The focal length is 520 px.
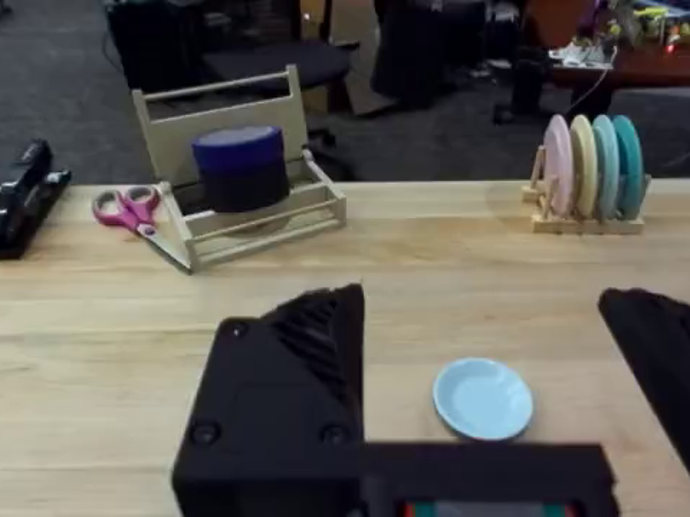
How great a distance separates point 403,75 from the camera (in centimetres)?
302.0

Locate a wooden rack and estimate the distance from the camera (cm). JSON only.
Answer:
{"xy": [224, 252], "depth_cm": 58.2}

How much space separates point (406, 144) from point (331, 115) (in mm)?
550

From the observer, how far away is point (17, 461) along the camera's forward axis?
15.79 inches

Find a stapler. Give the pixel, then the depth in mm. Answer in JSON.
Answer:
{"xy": [26, 198], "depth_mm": 637}

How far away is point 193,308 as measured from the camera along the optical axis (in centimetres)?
52.5

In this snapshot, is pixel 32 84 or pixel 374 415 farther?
pixel 32 84

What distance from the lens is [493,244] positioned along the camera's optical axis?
592 millimetres

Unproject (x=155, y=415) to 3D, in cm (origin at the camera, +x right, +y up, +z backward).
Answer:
(-15.2, -12.7, -42.8)

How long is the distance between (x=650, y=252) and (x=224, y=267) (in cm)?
47.4

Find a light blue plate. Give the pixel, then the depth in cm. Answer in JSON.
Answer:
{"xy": [483, 398], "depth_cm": 42.4}

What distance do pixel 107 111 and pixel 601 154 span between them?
3218mm

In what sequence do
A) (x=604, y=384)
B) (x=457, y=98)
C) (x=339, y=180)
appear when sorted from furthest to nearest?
(x=457, y=98)
(x=339, y=180)
(x=604, y=384)

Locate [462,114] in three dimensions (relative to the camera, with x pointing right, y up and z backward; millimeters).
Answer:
(685, 842, -3038)

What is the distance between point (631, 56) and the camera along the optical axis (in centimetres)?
142.6

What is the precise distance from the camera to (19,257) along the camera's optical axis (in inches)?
23.47

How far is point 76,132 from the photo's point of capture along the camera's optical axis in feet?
9.691

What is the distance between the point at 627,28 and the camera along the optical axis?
138.8cm

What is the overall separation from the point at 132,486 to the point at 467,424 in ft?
0.825
